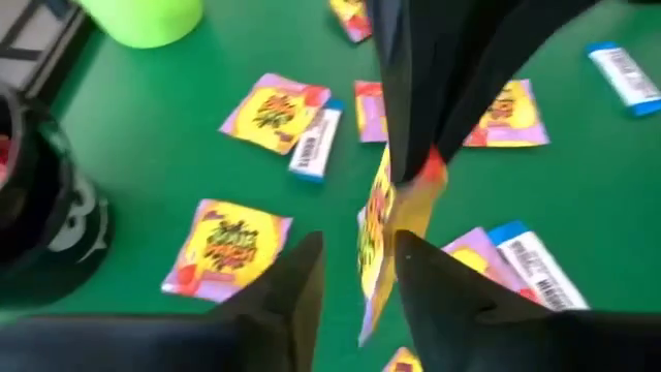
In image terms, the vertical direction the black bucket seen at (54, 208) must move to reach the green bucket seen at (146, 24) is up.
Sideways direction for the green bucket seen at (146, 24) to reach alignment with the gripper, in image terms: right.
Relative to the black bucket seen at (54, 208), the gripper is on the right.
